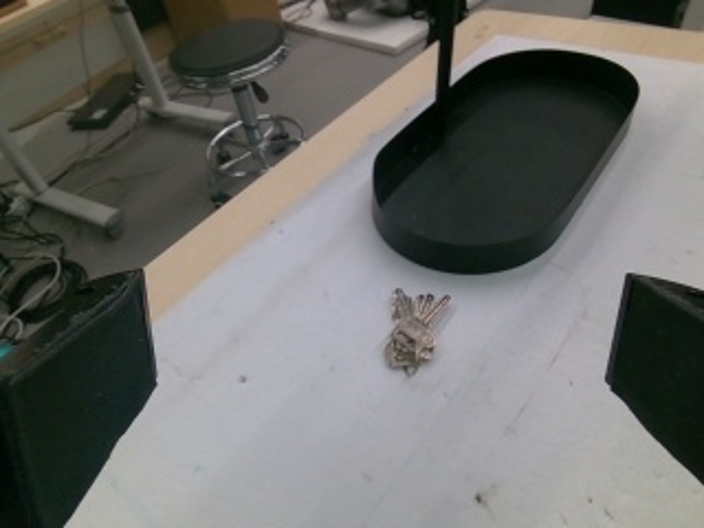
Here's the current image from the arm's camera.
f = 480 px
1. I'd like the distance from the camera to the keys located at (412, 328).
31.5 cm
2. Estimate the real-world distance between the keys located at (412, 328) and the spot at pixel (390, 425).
6.7 cm
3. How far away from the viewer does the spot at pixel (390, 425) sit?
27.4 cm
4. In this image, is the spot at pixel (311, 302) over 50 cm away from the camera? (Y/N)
N
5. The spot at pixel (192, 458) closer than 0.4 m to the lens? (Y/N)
Y
